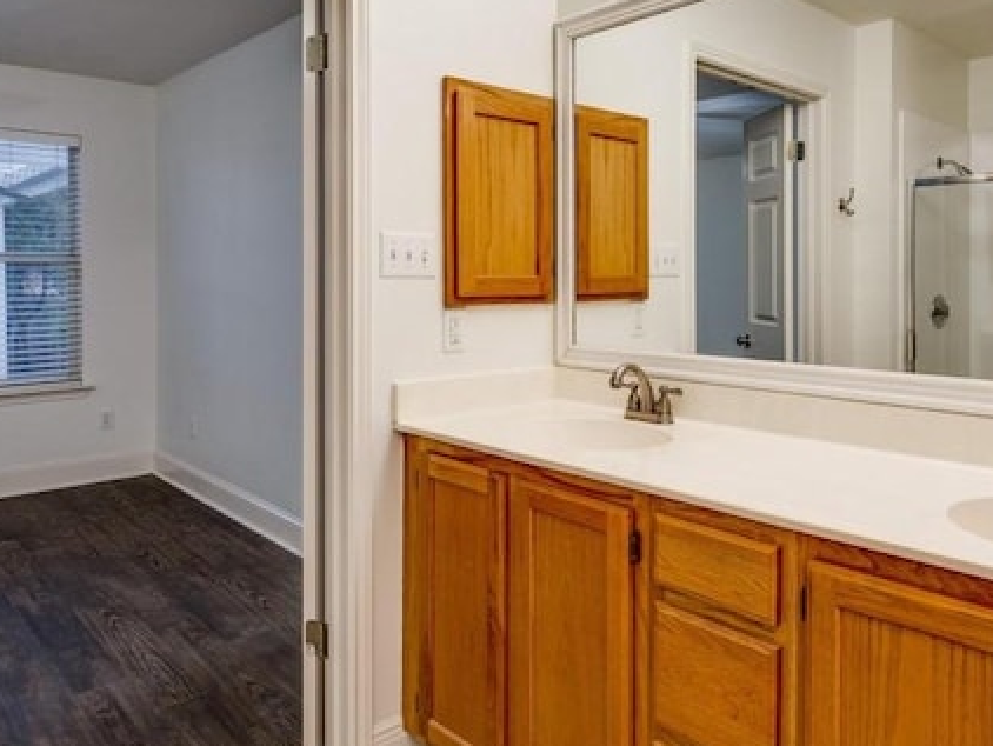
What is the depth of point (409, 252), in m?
2.012
